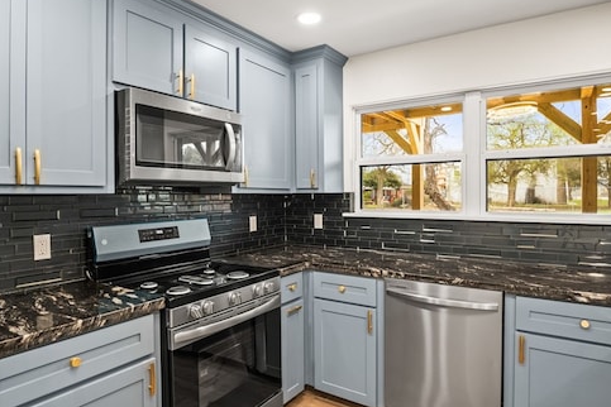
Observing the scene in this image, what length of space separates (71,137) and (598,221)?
2.75m

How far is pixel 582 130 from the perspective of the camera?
8.34ft

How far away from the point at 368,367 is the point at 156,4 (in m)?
2.33

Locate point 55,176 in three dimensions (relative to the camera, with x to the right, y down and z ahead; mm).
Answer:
(-1016, -111, 1665)

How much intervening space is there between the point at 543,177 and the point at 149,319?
239 cm

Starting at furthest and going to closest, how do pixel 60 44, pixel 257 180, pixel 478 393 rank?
pixel 257 180 → pixel 478 393 → pixel 60 44

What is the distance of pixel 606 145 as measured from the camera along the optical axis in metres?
2.44

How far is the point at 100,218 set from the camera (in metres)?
2.15

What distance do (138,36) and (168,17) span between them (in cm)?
24

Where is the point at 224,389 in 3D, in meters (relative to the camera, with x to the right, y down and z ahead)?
(-0.39, 0.89, 2.03)

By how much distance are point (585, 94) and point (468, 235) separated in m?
1.08

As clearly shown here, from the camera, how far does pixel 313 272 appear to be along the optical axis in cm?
270

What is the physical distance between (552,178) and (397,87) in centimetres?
115

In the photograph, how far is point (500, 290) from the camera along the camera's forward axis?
2.12 meters

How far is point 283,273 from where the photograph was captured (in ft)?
8.13

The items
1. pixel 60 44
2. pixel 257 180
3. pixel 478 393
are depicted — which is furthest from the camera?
pixel 257 180

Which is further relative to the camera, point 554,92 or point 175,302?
point 554,92

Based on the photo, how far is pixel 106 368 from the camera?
1544 millimetres

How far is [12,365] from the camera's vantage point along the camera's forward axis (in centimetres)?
127

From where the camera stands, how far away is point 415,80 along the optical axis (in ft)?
9.62

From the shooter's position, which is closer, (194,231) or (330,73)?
(194,231)

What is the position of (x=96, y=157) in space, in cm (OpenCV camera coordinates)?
(-92, -20, 182)
